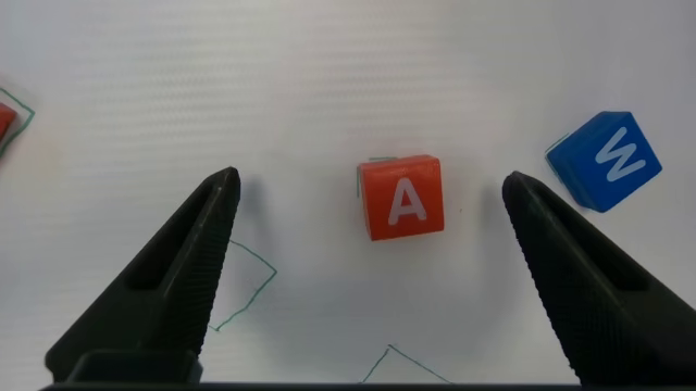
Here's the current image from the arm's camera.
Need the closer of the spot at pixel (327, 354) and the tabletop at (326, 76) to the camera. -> tabletop at (326, 76)
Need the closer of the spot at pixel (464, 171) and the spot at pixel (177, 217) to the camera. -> spot at pixel (177, 217)
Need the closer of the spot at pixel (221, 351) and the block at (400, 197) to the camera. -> block at (400, 197)
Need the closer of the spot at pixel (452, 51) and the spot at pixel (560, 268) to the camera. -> spot at pixel (560, 268)
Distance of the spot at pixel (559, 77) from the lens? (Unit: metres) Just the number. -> 0.145
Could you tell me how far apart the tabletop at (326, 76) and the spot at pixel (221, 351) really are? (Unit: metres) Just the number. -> 0.130
